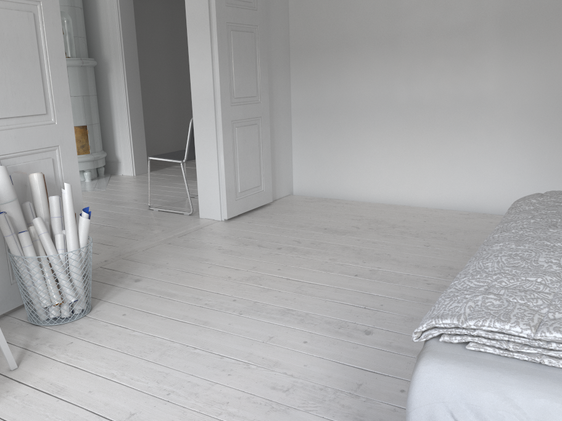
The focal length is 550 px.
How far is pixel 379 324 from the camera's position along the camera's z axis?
245 centimetres

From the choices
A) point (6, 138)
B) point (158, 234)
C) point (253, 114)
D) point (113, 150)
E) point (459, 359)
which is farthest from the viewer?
point (113, 150)

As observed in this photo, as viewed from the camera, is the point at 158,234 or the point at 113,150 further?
the point at 113,150

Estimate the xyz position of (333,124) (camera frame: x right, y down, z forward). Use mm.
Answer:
(466, -768, 4859)

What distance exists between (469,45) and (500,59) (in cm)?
25

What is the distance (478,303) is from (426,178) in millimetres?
3431

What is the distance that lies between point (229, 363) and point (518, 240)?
1172mm

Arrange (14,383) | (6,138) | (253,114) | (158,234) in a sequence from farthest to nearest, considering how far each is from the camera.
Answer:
(253,114) > (158,234) > (6,138) > (14,383)

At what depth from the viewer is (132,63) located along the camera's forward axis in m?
6.26

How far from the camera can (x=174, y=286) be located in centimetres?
298

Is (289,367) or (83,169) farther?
(83,169)

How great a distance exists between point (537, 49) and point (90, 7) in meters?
4.76

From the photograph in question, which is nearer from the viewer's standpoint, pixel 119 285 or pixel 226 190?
pixel 119 285

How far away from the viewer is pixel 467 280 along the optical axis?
139 centimetres

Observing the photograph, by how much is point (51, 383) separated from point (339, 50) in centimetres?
358

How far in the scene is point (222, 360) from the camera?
85.7 inches

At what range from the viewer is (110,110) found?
6.41 metres

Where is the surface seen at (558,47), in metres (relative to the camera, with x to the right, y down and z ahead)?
(1.95, -1.15, 3.83)

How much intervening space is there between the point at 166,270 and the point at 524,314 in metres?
2.41

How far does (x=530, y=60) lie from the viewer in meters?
3.94

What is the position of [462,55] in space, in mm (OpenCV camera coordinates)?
(1387, -1189, 4172)

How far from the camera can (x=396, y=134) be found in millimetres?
4577

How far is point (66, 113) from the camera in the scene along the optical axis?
2.92 metres
